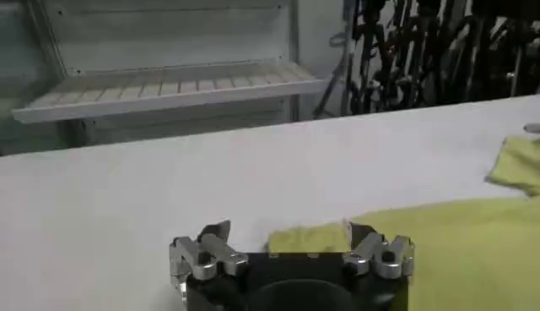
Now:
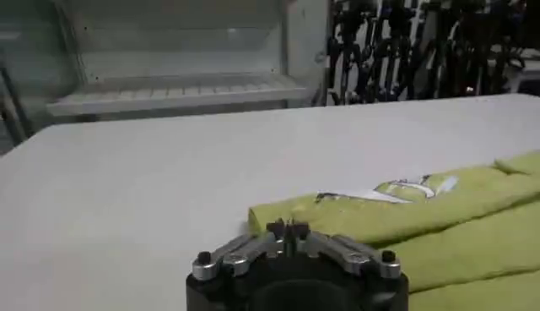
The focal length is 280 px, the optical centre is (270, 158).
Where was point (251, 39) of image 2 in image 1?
[255, 21]
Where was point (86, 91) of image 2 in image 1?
[64, 90]
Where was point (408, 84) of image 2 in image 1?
[435, 70]
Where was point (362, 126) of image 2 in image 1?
[423, 150]
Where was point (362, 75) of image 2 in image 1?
[385, 61]
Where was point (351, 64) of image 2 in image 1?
[374, 49]
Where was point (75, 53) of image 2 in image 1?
[50, 42]
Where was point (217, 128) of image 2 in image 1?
[223, 158]
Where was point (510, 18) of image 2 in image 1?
out of view
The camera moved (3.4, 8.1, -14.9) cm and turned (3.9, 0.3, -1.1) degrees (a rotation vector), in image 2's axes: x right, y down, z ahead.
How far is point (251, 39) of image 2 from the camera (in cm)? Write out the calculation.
In image 1: (255, 21)
Lens distortion: small
Corrected for the turn = (255, 21) rotated by (-3.9, -0.3, 1.1) degrees = (256, 44)
Disparity in x = 256 − 251 = 5 px, too small to triangulate
Depth by eye ≈ 131.2 cm
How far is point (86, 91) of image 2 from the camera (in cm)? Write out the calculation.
In image 1: (64, 90)
Lens distortion: small
Corrected for the turn = (64, 90) rotated by (-3.9, -0.3, 1.1) degrees = (66, 106)
Disparity in x = 66 − 86 = -20 px
Pixels from centre = 66 − 270 = -204 px
Depth = (focal length × move right − pixels from centre × move ahead) ÷ disparity = (280 × 3.4 − (-204) × (-14.9)) ÷ (-20) = (952 − 3039.6) ÷ (-20) = -2087.6 ÷ (-20) = 104.4 cm
